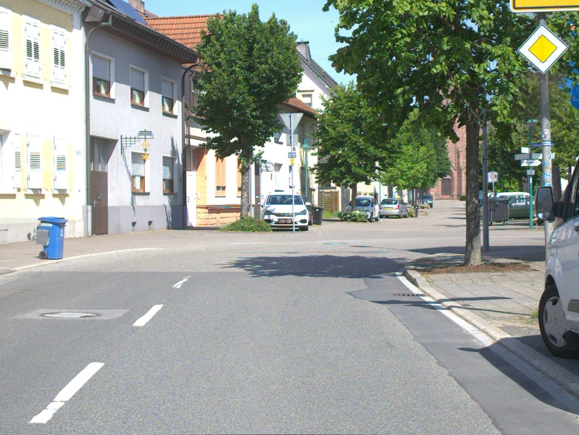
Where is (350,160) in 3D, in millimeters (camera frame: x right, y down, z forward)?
(3735, -3468, 76580)

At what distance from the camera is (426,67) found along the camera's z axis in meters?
21.1

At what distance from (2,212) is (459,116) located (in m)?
15.0

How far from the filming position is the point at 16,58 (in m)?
32.4

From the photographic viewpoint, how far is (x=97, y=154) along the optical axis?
38461 millimetres

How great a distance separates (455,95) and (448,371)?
1081 cm

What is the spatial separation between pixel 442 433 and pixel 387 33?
1275 centimetres

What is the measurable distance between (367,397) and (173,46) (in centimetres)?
3647

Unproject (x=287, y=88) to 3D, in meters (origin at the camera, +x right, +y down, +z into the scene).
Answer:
(-0.08, -4.63, 44.77)

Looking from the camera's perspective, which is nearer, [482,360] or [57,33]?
[482,360]

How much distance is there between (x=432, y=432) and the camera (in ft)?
26.1

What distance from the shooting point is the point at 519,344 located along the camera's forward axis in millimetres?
12304

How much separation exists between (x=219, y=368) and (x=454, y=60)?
392 inches

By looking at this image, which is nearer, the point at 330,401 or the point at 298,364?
the point at 330,401

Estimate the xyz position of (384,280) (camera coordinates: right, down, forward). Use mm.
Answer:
(1657, 1078, 21584)

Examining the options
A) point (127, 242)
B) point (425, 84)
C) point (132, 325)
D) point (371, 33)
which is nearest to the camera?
point (132, 325)

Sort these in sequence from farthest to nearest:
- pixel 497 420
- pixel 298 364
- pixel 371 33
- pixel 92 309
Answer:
1. pixel 371 33
2. pixel 92 309
3. pixel 298 364
4. pixel 497 420

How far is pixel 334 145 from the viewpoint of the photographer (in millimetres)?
75596

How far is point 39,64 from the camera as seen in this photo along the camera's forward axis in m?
34.3

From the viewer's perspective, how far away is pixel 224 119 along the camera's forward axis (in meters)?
45.8

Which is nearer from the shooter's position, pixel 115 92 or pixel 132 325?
pixel 132 325

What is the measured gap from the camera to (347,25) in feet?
67.3

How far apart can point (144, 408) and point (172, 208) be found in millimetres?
38228
